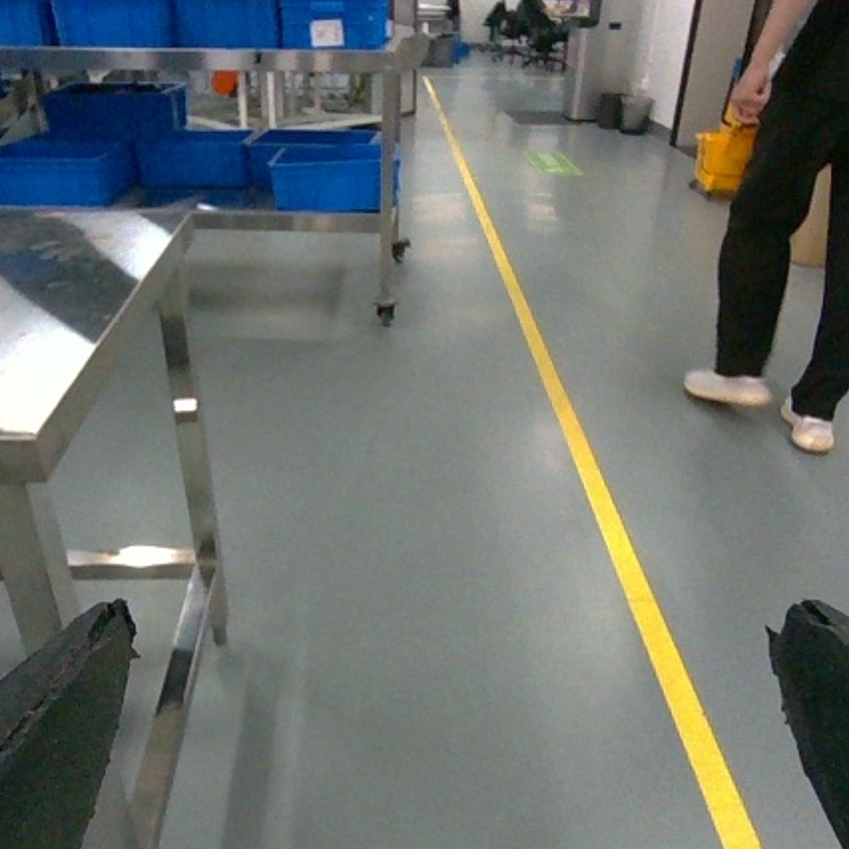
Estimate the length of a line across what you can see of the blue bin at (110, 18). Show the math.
True size ≈ 34.8 cm
Edges: (56, 18), (172, 18)
Size in pixels = 172 − 56 = 116 px
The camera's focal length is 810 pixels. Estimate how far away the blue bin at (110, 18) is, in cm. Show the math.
Depth = focal length × true size ÷ size in pixels = 810 × 34.8 ÷ 116 = 243.0 cm
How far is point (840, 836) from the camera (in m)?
0.091
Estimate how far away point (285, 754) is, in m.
1.278
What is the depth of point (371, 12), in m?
2.511
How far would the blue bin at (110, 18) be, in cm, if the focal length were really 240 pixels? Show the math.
Depth = focal length × true size ÷ size in pixels = 240 × 34.8 ÷ 116 = 72.0 cm
